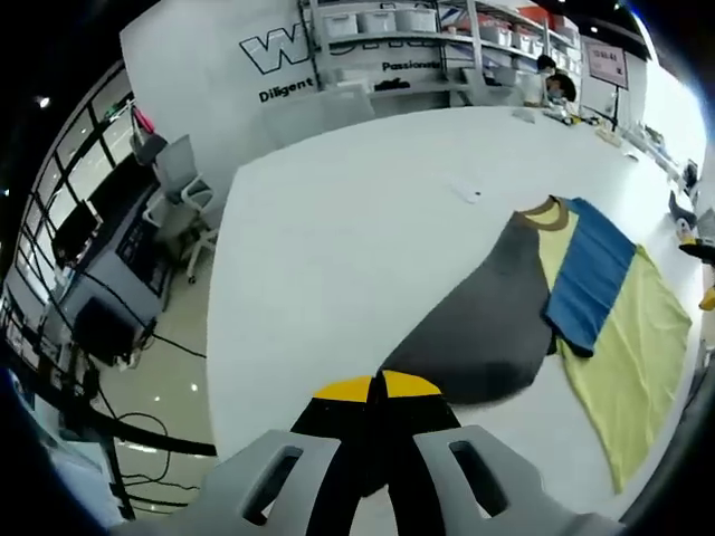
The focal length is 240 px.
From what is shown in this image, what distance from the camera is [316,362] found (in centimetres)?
19.0

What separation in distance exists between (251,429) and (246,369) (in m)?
0.056

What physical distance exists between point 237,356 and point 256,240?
0.513 ft

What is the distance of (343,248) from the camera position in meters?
0.281

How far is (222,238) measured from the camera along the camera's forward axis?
0.285 metres

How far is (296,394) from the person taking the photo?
0.169m

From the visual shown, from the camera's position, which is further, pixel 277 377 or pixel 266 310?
pixel 266 310

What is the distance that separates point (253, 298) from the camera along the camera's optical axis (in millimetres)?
228

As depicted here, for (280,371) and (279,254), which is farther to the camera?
(279,254)

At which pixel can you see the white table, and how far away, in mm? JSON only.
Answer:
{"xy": [335, 246], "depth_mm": 283}

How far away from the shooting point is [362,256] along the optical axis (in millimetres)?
273

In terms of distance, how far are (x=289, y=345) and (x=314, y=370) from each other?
32mm

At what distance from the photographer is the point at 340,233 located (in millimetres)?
300

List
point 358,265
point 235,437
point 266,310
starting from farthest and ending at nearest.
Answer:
point 358,265, point 266,310, point 235,437

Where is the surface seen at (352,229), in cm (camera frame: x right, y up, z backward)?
(-1.4, 5.0, -30.6)

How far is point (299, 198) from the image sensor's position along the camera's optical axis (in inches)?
13.98

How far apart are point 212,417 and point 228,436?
0.023 m

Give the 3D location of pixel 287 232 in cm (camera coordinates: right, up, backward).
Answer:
(-9.9, 4.6, -29.7)
